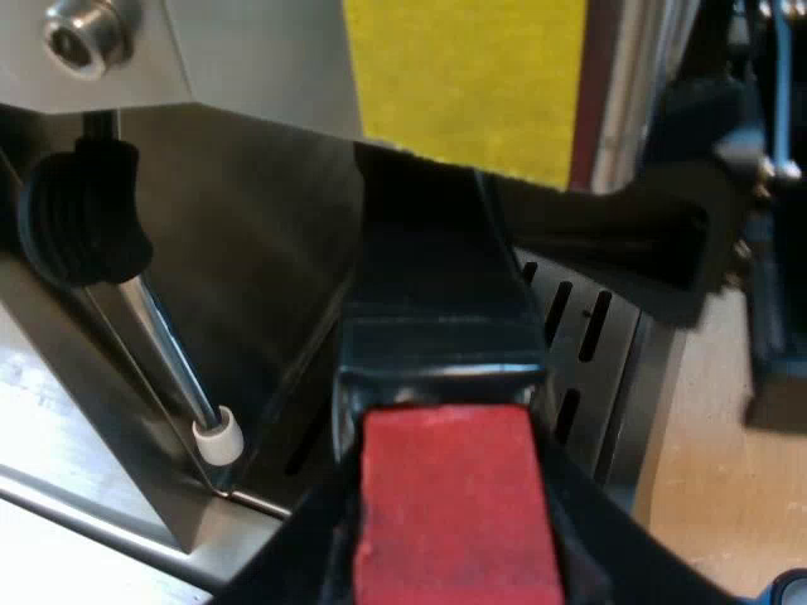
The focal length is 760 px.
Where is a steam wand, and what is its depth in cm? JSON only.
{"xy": [170, 353], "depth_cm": 19.3}
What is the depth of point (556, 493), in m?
0.089
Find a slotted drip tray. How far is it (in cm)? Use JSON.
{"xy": [574, 340], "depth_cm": 28.1}
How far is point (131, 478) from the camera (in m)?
0.209
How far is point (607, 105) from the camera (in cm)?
7.7
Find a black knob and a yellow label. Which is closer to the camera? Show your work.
Black knob: at (76, 214), depth ≈ 14.8 cm
Yellow label: at (467, 76), depth ≈ 7.9 cm
Depths: 7.9 < 14.8
Answer: yellow label
